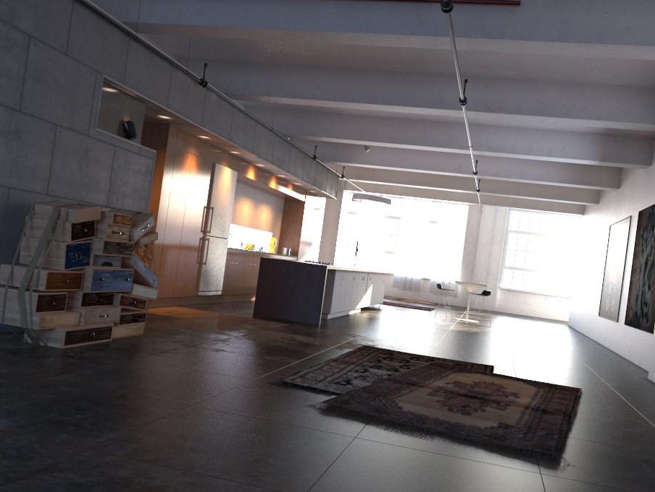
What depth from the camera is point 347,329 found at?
10.2 m

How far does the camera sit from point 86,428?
344 centimetres

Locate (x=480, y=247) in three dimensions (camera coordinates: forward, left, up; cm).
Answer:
(2292, -554, -5)

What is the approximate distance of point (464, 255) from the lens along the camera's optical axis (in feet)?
76.0

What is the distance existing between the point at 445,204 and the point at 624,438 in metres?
19.0

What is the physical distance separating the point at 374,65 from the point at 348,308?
5.14 meters

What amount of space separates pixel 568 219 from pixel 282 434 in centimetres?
2092

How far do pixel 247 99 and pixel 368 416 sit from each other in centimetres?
719

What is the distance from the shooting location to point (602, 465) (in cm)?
395

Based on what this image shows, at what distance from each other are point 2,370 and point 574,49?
5.82 metres

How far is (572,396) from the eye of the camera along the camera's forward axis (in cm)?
624

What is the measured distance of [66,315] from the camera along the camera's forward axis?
5721 millimetres

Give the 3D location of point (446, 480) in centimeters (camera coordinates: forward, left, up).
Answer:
(330, -62, -122)

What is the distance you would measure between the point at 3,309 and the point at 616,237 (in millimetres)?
12180

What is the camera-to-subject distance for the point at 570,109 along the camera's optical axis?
893 centimetres

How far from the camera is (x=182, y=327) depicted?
25.9 feet

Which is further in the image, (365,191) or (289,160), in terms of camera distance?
(365,191)

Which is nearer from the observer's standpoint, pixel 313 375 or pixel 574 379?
pixel 313 375

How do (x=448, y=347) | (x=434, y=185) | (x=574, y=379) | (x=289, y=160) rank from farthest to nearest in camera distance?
(x=434, y=185) > (x=289, y=160) > (x=448, y=347) > (x=574, y=379)

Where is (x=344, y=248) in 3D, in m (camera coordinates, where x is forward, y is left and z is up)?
(24.43, -0.65, -0.08)

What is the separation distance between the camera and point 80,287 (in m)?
5.95

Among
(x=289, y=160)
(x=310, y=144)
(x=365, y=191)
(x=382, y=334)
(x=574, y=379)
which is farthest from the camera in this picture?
(x=365, y=191)

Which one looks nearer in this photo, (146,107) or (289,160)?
(146,107)
